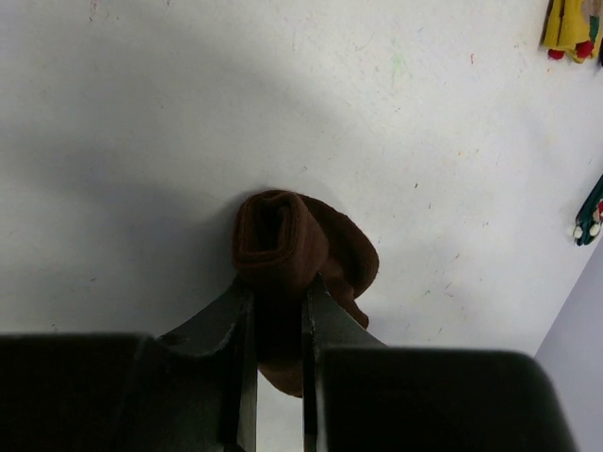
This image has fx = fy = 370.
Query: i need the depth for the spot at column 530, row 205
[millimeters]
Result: Estimated at 353 millimeters.
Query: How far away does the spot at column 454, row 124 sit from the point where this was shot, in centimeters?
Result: 21.9 centimeters.
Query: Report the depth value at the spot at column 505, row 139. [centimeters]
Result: It's roughly 26.6 centimeters from the lens.
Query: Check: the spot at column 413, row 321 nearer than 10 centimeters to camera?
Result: no
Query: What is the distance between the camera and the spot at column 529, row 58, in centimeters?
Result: Maybe 24.2 centimeters.
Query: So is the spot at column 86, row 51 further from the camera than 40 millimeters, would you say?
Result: yes
